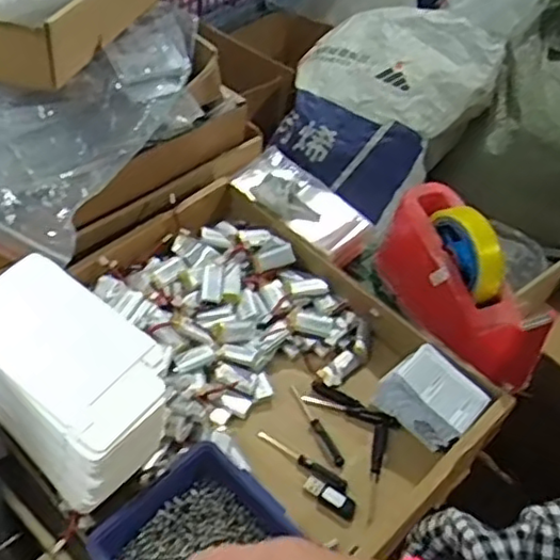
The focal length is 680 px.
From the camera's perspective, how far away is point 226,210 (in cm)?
75.9

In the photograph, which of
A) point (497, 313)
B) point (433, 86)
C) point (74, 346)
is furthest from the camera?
point (433, 86)

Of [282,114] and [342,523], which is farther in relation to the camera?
[282,114]

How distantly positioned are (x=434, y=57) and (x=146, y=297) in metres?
0.984

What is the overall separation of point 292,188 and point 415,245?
0.479 ft

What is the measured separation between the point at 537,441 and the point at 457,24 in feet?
2.674

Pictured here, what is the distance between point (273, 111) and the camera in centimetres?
152.6

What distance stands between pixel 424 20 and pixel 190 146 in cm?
79.6

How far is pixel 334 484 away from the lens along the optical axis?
1.924ft

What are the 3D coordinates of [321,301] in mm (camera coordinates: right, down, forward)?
(41, 21, 686)

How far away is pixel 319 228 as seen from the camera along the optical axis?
80.1 cm

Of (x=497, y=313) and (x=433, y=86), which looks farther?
(x=433, y=86)

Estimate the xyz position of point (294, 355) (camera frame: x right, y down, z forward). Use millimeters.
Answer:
(14, 73, 662)

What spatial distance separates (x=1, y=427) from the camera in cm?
55.6

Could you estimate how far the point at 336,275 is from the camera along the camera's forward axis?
677mm

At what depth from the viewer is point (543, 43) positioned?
1386mm

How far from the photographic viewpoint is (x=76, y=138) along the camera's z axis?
1.992 ft

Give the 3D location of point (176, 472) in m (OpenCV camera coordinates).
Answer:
(-0.080, 0.147, 0.527)

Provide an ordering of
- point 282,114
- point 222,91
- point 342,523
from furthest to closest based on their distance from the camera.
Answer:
point 282,114 > point 222,91 > point 342,523

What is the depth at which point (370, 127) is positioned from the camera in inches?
52.95

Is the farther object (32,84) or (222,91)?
(222,91)

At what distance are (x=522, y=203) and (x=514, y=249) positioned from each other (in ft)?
0.517

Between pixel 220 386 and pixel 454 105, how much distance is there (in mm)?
928
